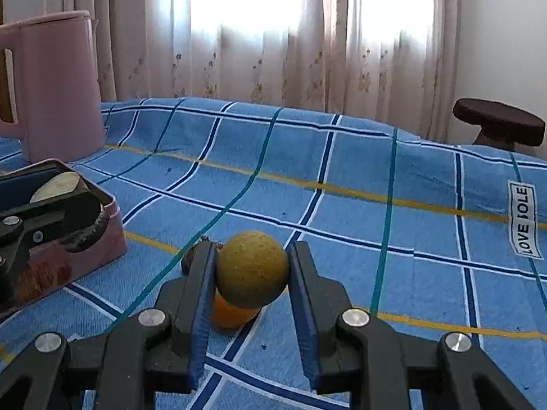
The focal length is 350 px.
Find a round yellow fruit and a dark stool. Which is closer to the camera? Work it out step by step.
Round yellow fruit: at (252, 263), depth: about 10.7 cm
Dark stool: at (502, 124), depth: about 151.5 cm
Depths: 10.7 < 151.5
Closer: round yellow fruit
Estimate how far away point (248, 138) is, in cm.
43.6
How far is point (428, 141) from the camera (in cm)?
35.7
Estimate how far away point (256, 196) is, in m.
0.365
